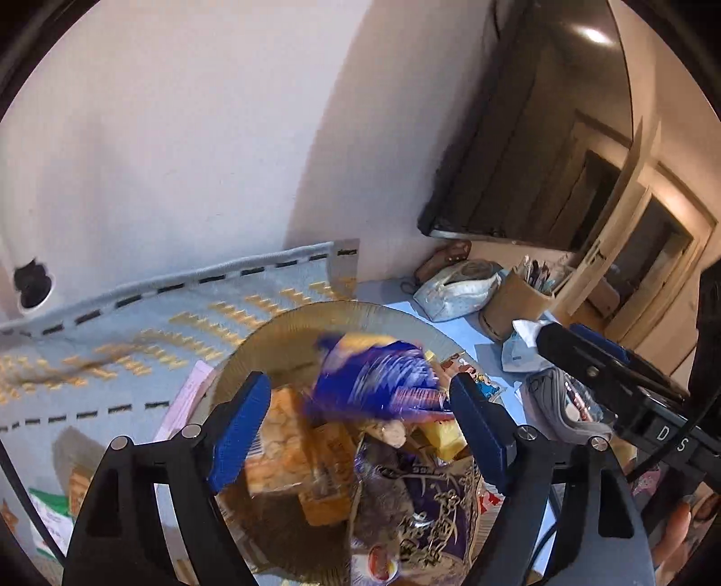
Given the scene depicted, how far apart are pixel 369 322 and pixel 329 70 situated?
9.95 inches

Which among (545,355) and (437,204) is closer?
(545,355)

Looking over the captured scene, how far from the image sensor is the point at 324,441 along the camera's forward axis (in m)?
0.172

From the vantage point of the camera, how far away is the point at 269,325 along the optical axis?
22.4 centimetres

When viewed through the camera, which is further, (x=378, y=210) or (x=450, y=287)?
(x=450, y=287)

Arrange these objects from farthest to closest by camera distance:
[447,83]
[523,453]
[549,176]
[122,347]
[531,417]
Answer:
[531,417]
[549,176]
[447,83]
[122,347]
[523,453]

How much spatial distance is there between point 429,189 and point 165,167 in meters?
0.323

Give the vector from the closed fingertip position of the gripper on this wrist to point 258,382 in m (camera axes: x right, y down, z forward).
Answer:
(-0.038, -0.003, -0.030)

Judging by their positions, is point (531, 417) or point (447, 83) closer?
point (447, 83)

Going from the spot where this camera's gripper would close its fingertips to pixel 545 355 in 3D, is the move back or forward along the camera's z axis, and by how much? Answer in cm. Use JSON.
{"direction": "back", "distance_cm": 1.9}

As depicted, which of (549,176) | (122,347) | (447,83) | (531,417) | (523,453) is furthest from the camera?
(531,417)

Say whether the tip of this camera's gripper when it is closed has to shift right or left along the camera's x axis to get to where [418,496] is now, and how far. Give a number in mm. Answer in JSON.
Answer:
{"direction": "right", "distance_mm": 34}

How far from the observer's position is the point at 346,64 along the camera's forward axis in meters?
0.186

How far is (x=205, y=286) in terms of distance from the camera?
0.709ft

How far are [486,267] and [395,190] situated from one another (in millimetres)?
237

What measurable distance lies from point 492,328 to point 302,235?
35.4 cm

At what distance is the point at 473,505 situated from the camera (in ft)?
0.406

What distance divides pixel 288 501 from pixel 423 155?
383 millimetres

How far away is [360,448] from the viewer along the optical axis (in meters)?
0.154

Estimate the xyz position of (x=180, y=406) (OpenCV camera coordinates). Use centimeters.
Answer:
(-16.0, 9.5, 20.0)

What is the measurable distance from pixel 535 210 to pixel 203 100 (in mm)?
448

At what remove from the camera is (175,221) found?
0.702 ft

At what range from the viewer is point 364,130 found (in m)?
0.250

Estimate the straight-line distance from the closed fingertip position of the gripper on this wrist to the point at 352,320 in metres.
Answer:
0.147

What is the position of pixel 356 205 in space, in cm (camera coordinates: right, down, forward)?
(-0.1, -11.6, 32.1)

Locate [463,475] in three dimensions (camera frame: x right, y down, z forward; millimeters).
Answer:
(69, 112, 144)

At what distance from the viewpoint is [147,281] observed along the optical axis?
0.171 m
